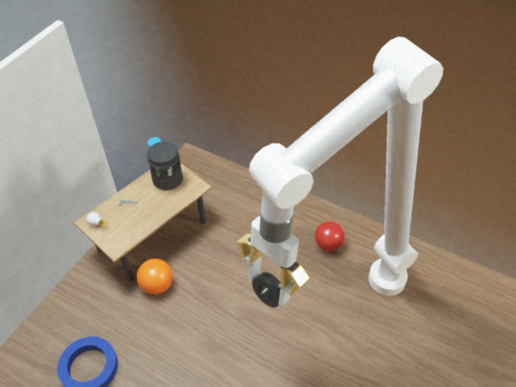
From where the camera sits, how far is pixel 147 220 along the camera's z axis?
48.41 inches

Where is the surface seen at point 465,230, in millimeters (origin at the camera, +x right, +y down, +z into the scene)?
(775, 140, 2115)

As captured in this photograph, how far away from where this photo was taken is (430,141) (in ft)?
7.928

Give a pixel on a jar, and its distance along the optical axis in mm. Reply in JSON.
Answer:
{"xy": [164, 165], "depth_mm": 1218}

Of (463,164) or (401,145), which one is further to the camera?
(463,164)

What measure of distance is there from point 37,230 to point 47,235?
54mm

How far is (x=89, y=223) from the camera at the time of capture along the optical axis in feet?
3.967

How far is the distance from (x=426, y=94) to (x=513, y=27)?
2557mm

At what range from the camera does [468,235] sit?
2103 mm

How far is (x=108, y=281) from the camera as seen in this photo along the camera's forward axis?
127.2 centimetres

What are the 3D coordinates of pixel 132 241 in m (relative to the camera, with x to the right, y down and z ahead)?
(-0.264, 0.101, 1.195)

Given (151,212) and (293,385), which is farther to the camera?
(151,212)

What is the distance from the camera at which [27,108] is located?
4.842 feet

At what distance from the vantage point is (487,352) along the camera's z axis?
45.41 inches

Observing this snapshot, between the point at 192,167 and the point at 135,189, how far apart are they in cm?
23.7

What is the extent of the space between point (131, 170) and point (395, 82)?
1748 mm

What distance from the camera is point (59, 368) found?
111.8 centimetres

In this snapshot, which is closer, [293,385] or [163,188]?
[293,385]
